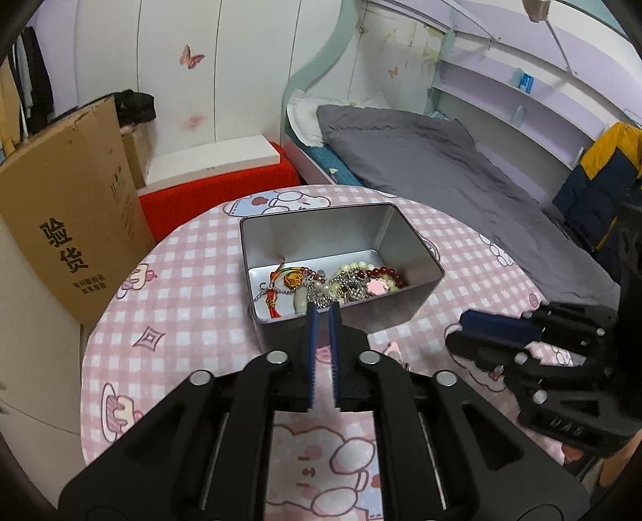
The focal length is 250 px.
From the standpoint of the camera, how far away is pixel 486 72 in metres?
1.05

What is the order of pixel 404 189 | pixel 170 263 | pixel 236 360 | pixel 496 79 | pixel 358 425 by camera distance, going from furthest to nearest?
1. pixel 496 79
2. pixel 404 189
3. pixel 170 263
4. pixel 236 360
5. pixel 358 425

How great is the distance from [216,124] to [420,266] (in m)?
1.28

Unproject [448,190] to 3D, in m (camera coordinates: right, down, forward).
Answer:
(0.468, -0.211, 0.825)

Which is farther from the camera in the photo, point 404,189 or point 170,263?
point 404,189

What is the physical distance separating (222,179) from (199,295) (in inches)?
35.23

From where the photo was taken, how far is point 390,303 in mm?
166

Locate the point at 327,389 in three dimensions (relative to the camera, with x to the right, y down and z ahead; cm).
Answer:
(0.4, 10.7, 16.6)

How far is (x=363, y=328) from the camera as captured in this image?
18.6cm

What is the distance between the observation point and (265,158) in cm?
105.7

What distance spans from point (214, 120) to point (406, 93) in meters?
1.27

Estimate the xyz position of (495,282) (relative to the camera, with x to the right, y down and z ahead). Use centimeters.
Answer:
(22.6, 4.6, 26.6)

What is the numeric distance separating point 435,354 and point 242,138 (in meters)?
1.33

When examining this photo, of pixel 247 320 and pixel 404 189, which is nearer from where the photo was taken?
pixel 247 320

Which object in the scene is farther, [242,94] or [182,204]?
[242,94]

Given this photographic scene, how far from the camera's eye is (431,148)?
1.09m

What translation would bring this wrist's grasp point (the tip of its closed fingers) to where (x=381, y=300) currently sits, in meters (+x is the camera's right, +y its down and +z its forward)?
(0.038, 0.000, 0.026)

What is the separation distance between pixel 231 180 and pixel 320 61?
80.5cm

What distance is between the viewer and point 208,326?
187mm

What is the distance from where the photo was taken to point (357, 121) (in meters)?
1.09

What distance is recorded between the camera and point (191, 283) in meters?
0.21

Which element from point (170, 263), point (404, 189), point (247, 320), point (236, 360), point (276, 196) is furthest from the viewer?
point (404, 189)

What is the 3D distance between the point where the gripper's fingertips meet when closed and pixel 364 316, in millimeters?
49

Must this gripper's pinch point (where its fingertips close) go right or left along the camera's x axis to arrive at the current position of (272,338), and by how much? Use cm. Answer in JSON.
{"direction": "left", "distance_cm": 3.2}

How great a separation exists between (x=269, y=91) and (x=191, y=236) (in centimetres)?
117.5

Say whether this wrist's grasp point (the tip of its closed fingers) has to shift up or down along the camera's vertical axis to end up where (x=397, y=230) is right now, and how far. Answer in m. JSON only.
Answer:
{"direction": "up", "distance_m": 0.051}

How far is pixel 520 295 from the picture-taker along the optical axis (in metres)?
0.25
